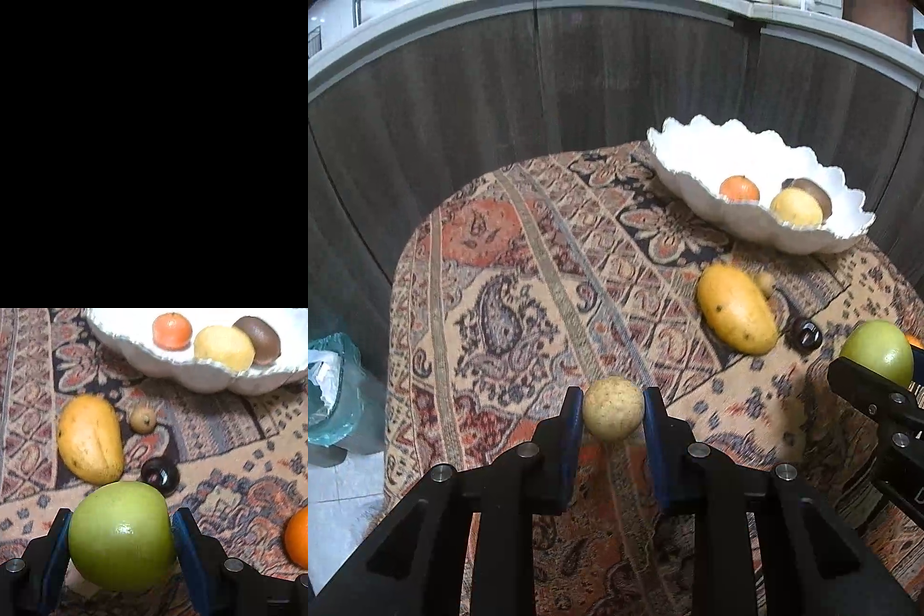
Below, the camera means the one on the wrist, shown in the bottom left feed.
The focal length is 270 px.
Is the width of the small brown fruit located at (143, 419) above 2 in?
No.
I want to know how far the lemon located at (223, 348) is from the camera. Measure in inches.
Approx. 8.7 in.
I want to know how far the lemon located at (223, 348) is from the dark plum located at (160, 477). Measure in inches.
Approx. 5.3 in.
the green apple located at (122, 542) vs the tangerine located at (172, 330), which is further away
The tangerine.
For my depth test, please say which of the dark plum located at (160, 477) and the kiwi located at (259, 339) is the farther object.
The kiwi.
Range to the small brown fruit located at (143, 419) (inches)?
Approx. 8.5 in.
